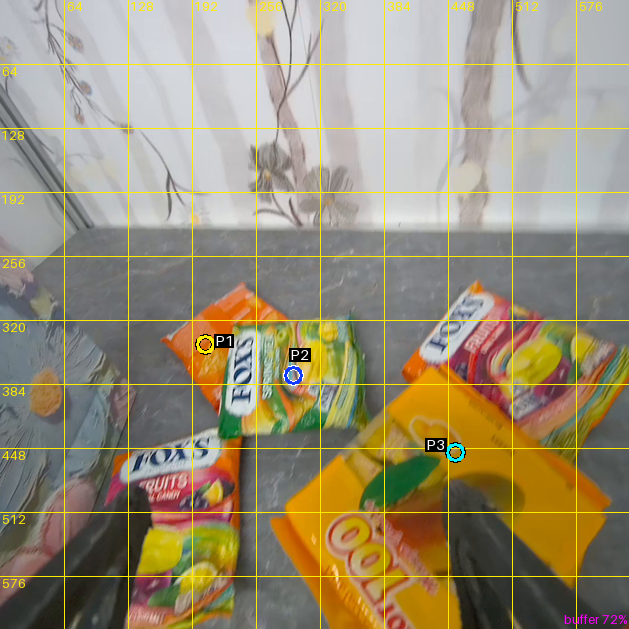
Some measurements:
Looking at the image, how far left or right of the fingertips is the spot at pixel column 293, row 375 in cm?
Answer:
0.5 centimetres right.
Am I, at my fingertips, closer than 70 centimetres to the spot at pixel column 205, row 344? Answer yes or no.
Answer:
Yes.
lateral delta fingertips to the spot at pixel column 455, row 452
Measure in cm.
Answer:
11.6 centimetres right.
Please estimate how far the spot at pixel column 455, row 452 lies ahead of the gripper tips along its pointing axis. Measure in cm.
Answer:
11.4 centimetres.
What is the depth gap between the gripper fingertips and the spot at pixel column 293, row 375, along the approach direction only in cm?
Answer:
22.3 centimetres.
